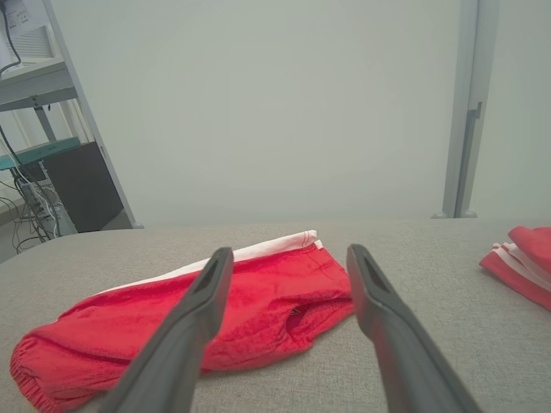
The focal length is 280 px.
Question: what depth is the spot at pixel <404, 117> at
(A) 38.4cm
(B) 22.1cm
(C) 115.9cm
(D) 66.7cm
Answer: D

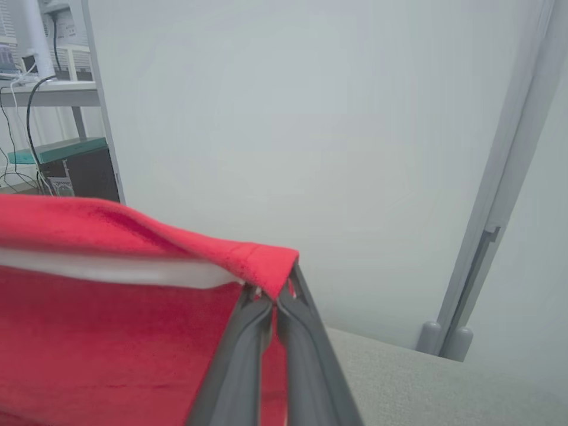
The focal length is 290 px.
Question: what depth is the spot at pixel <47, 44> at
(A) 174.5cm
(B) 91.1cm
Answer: B

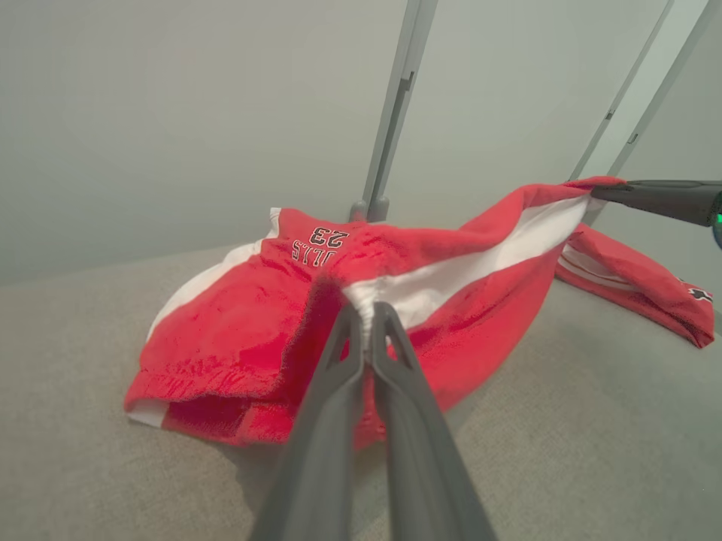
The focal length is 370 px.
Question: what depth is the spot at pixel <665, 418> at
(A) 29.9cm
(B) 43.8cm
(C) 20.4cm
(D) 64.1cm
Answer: A

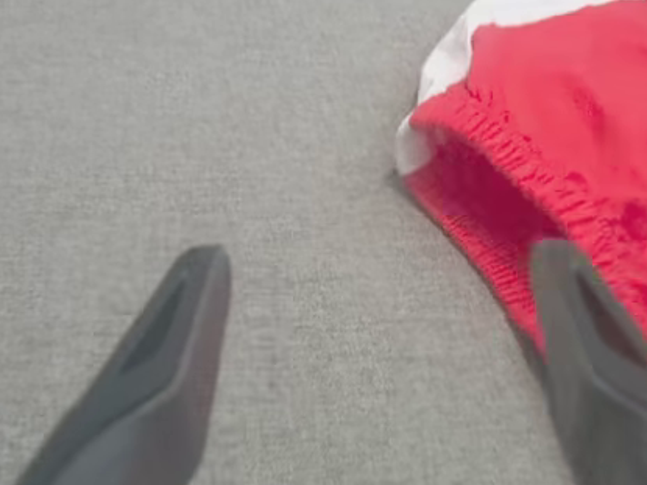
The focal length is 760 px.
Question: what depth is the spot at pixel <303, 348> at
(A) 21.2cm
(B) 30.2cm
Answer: A

